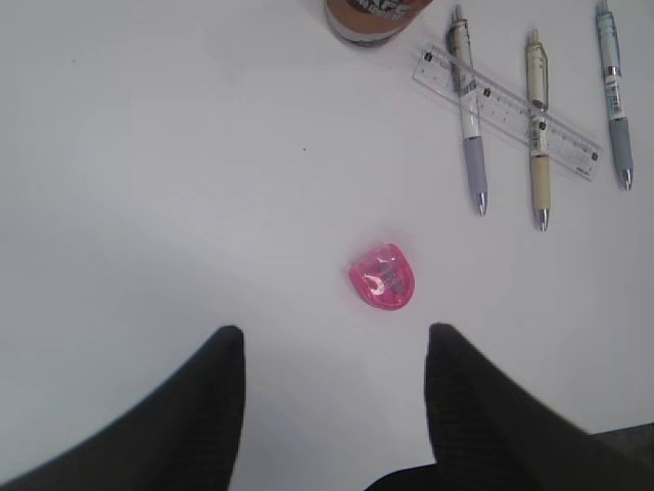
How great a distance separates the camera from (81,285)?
290 mm

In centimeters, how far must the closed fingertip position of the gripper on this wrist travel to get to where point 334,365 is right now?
21.8

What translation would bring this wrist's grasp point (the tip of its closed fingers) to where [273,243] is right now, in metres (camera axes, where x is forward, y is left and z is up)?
(0.201, 0.037, 0.022)

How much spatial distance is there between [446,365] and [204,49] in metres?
0.273

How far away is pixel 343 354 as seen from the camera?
0.332 metres

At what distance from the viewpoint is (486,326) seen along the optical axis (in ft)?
1.188

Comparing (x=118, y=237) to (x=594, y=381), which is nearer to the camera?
(x=118, y=237)

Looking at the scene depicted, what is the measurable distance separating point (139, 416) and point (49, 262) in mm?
242

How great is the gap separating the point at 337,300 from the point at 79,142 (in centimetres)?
18.3

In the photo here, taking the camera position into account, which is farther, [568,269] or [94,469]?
[568,269]

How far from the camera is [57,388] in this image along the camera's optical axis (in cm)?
28.5

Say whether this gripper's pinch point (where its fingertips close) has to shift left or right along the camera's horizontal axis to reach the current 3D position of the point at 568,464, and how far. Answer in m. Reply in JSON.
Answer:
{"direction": "right", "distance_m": 0.029}

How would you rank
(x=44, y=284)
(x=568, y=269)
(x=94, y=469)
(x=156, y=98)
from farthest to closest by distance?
(x=568, y=269) → (x=156, y=98) → (x=44, y=284) → (x=94, y=469)

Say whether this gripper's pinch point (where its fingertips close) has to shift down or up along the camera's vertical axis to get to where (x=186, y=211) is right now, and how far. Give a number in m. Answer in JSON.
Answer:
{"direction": "up", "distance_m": 0.042}

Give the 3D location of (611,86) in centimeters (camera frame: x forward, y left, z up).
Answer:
(39.2, -21.9, 11.0)

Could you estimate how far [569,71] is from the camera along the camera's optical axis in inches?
15.29

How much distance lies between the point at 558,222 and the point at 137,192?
0.298 metres

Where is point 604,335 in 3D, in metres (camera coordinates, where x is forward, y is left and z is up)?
(0.389, -0.212, -0.081)

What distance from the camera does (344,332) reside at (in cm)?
33.3

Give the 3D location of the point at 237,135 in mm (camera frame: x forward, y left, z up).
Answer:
(318, 57, 59)

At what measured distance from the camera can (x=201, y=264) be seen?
0.309 m

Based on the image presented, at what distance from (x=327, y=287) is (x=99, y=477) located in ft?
0.882

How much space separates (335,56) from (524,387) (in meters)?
0.270

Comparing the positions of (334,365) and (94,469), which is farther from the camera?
(334,365)

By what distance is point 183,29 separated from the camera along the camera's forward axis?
12.23 inches

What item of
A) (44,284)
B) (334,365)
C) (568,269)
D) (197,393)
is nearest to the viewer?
(197,393)

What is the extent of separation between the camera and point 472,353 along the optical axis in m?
0.101
